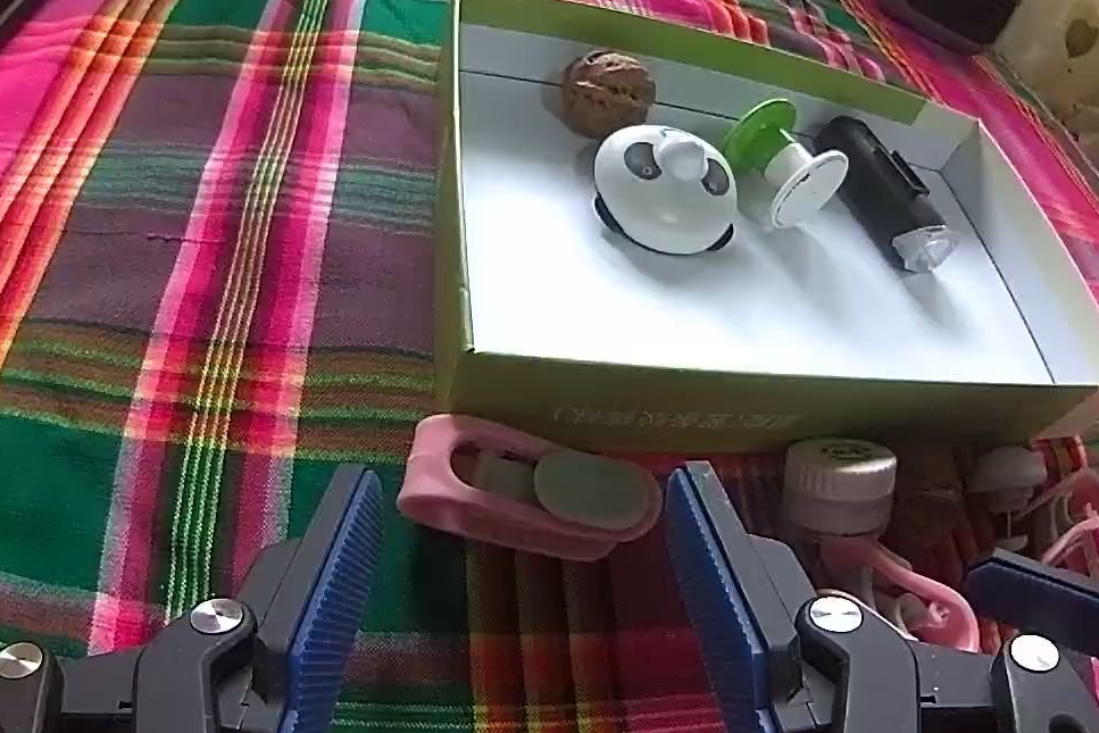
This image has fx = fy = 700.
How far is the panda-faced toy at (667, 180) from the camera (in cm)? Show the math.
Real size ≈ 3.8 cm
Edge pixels: (667, 126), (667, 255)
Apparent size = 255 - 126 = 129 px
Distance from the camera = focal length · real size / apparent size = 700 · 3.8 / 129 = 20.6 cm
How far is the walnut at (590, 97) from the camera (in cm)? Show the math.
Real size ≈ 3.2 cm
Edge pixels: (559, 112), (649, 71)
Apparent size = √((649 - 559)² + (112 - 71)²) = 99 px
Distance from the camera = focal length · real size / apparent size = 700 · 3.2 / 99 = 22.6 cm
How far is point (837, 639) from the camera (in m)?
0.070
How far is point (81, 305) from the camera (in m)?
0.147
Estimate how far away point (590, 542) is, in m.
0.127
